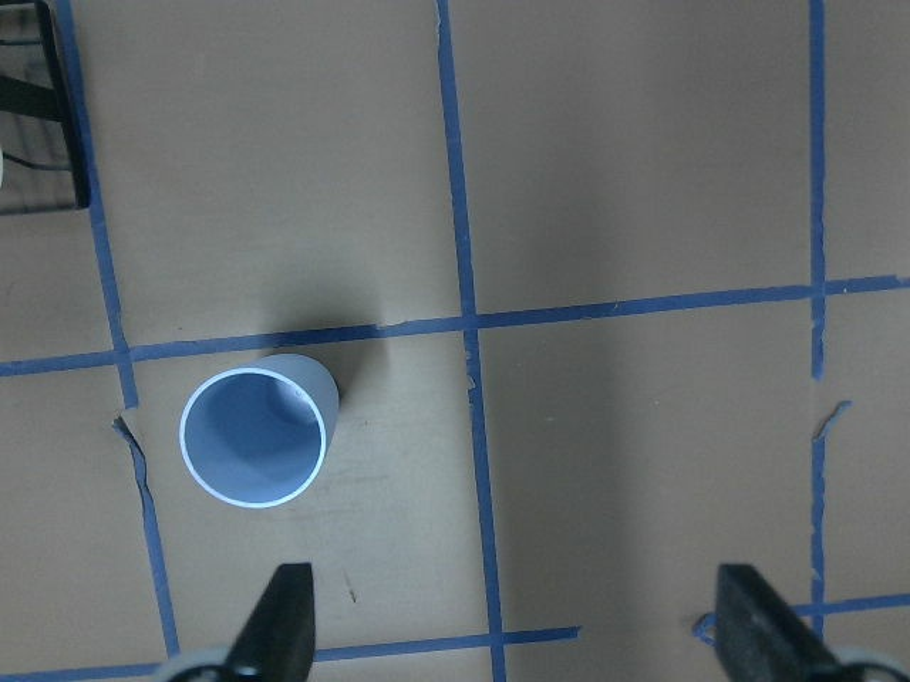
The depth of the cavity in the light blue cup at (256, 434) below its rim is 0.104 meters.
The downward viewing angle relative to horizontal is 80°.
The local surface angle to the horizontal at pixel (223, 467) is 84°.
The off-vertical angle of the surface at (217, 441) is 7°.
